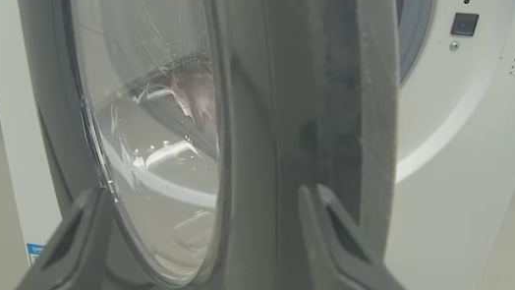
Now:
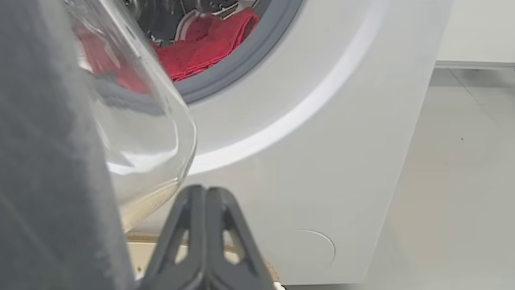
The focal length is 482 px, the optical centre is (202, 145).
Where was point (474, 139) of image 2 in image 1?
out of view
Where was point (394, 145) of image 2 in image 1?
[488, 213]
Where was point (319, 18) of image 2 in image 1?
[424, 86]
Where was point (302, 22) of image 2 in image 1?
[407, 88]
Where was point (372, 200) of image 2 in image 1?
[462, 267]
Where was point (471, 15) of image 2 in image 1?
out of view
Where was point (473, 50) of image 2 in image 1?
out of view
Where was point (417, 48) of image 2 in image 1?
out of view
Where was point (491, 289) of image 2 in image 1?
out of view
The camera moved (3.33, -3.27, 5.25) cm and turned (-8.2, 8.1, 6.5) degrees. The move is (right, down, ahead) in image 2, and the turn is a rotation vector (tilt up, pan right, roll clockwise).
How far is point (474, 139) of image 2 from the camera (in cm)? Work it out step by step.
Same point in image 1: out of view, so can't triangulate
Depth by eye ≈ 87.6 cm
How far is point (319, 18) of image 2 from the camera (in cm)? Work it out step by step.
Same point in image 1: (424, 86)
Lens distortion: small
Corrected for the turn = (424, 86) rotated by (8.2, -8.1, -6.5) degrees = (340, -1)
Parallax in x = 340 - 319 = 21 px
Pixels from centre = 340 - 202 = 138 px
Depth = (focal length · move right - pixels from centre · move ahead) / parallax = (482 · 3.33 - 138 · 5.25) / 21 = (1605.06 - 724.5) / 21 = 880.56 / 21 = 41.9 cm
